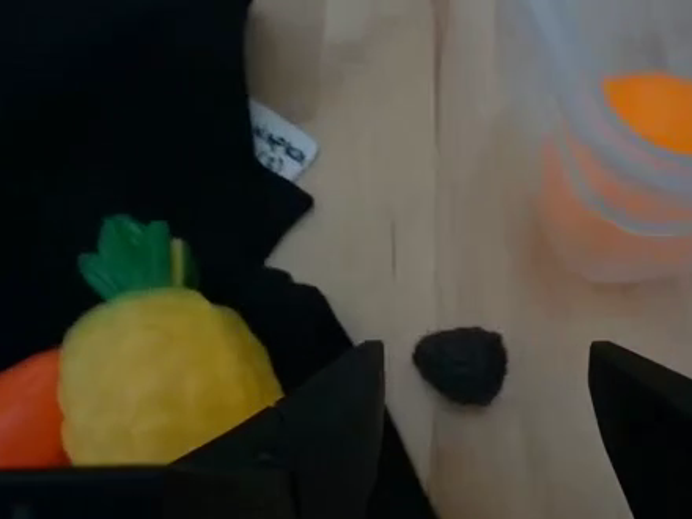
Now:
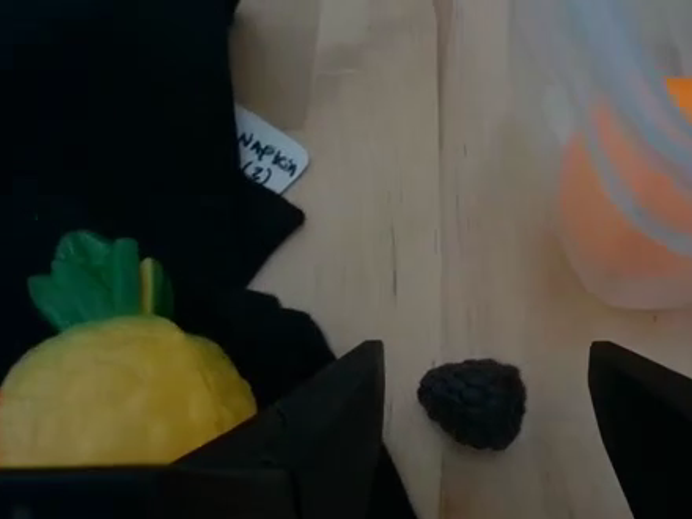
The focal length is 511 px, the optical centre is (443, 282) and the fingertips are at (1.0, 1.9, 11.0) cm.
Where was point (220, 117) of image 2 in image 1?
[236, 111]
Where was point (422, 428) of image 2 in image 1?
[416, 386]
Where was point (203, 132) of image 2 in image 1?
[222, 126]
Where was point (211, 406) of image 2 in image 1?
[235, 365]
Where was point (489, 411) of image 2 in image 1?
[475, 372]
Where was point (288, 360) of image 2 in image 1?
[299, 328]
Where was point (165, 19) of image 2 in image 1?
[188, 23]
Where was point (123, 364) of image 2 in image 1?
[160, 328]
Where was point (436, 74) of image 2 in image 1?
[432, 70]
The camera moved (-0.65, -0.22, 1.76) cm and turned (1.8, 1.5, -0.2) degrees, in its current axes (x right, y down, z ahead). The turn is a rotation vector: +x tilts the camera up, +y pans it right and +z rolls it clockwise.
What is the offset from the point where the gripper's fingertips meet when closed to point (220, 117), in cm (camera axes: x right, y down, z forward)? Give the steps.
Same point in image 1: (236, 111)
Lens distortion: small
Without the rotation = (236, 111) rotated by (-1.8, -1.5, 0.2) degrees = (223, 126)
Shift in y = 126 − 117 = 9 px, too small to triangulate
Estimated depth ≈ 16.3 cm
Right of the camera = (x − centre x) × depth / focal length = (220 − 443) × 16.3 / 511 = -7.1 cm
Down from the camera = (y − centre y) × depth / focal length = (117 − 282) × 16.3 / 511 = -5.3 cm
From the fingertips = (right, down, depth) − fingertips = (-7.1, -5.3, 16.3) − (1.0, 1.9, 11.0) = (-8.1, -7.2, 5.3) cm
Between the fingers? no
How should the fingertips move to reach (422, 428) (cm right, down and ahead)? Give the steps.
Same point in image 1: (416, 386)
Lens distortion: small
Without the rotation = (416, 386) rotated by (-1.8, -1.5, 0.2) degrees = (402, 403)
Shift in y = 403 − 428 = -25 px
Pixels from centre = 403 − 282 = 121 px
Depth = (focal length × move down − pixels from centre × move ahead) / shift = (511 × (-0.22) − 121 × 1.76) / (-25) = (-112.42 − 212.96) / (-25) = -325.38 / (-25) = 13.0 cm
Right of the camera = (x − centre x) × depth / focal length = (422 − 443) × 13.0 / 511 = -0.5 cm
Down from the camera = (y − centre y) × depth / focal length = (428 − 282) × 13.0 / 511 = 3.7 cm
From the fingertips = (right, down, depth) − fingertips = (-0.5, 3.7, 13.0) − (1.0, 1.9, 11.0) = (-1.5, 1.8, 2.0) cm
Between the fingers? no
